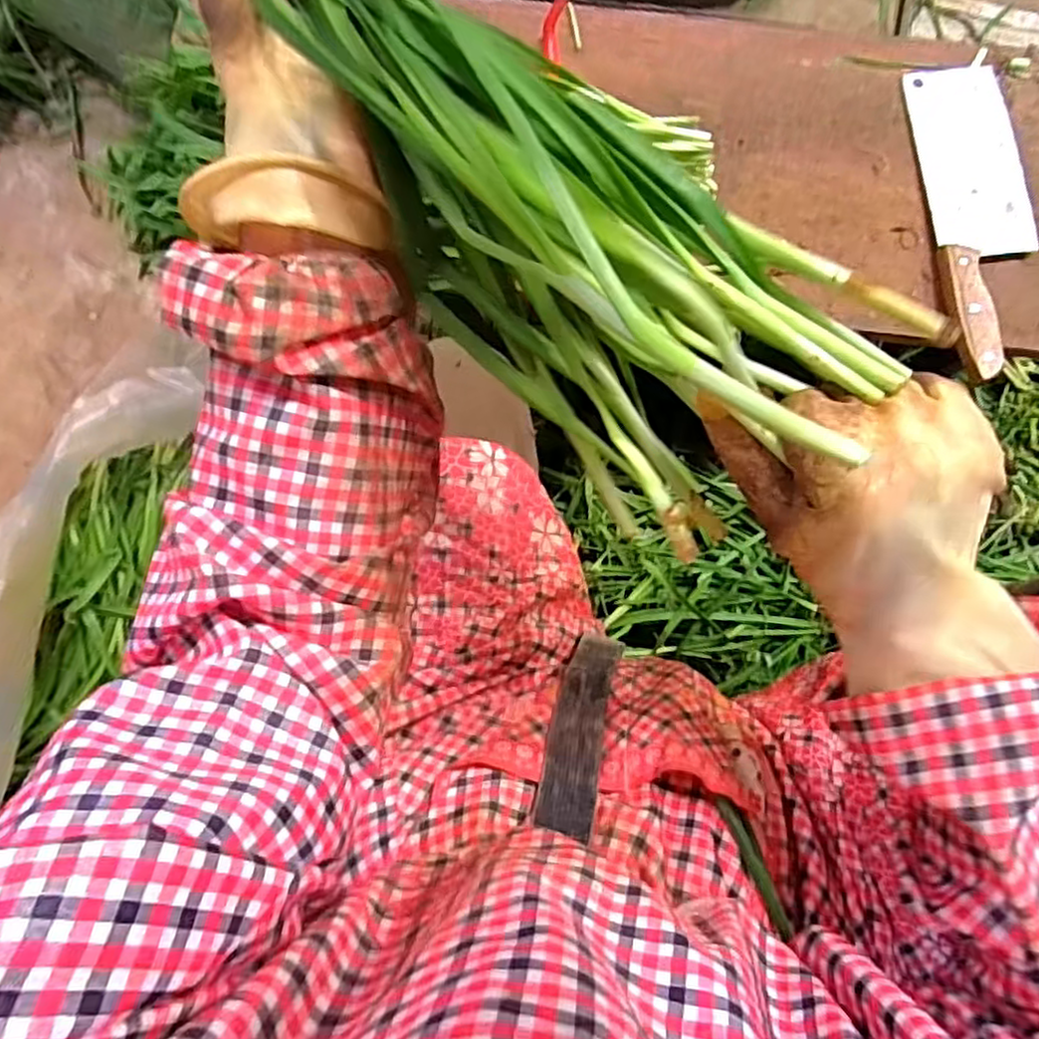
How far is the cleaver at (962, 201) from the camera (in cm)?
57.0
